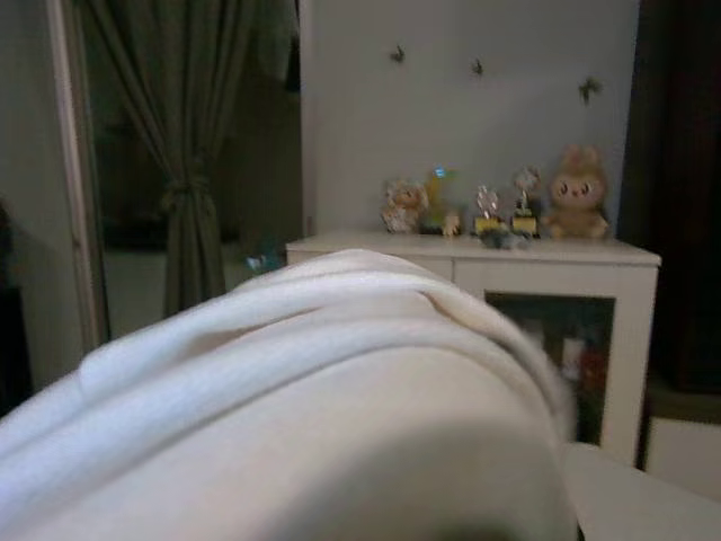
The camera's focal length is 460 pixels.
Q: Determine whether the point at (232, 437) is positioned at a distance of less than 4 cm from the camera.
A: No.
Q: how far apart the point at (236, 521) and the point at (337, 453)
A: The distance is about 1.8 cm.
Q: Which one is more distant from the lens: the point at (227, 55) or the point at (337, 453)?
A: The point at (227, 55) is farther.
